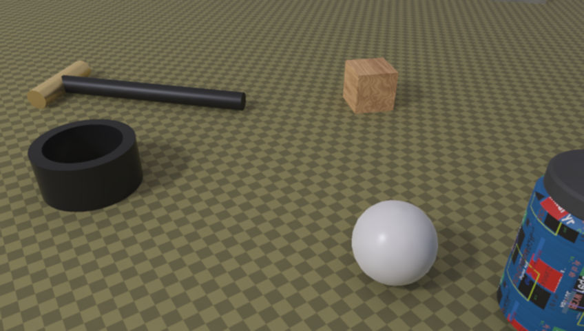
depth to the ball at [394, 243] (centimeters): 34.2
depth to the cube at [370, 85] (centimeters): 61.4
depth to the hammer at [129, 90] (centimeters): 64.3
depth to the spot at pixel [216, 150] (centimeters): 55.0
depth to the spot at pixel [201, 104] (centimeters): 63.2
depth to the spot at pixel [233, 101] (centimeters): 62.0
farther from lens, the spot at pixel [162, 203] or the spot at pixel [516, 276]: spot at pixel [162, 203]
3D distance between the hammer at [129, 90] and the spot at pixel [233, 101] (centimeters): 14.8
